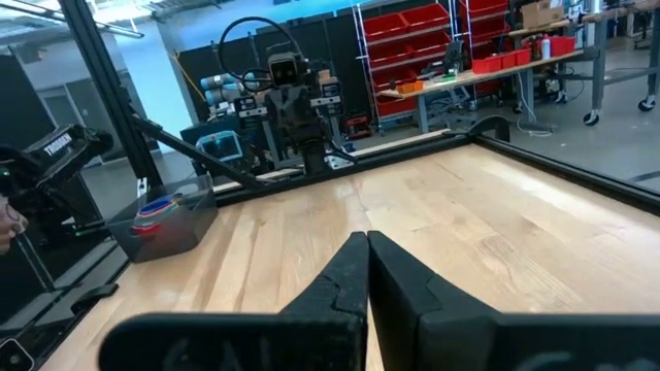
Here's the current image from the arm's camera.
distance from camera to the point at [211, 236] (meters)?
0.61
Estimate how far from the lens the point at [23, 52] is. Use meters.
3.24
Which of the point at [570, 120] and the point at [596, 46] is at the front, depth-wise?
point at [596, 46]
Which is the closer of the two, the point at [565, 264] or the point at [580, 40]?
point at [565, 264]
Please report the distance between the lens and the point at [624, 169]. Use meters.
2.06
Let me check the distance from the point at [624, 169] to the point at [570, 120]. Use meters.
1.29
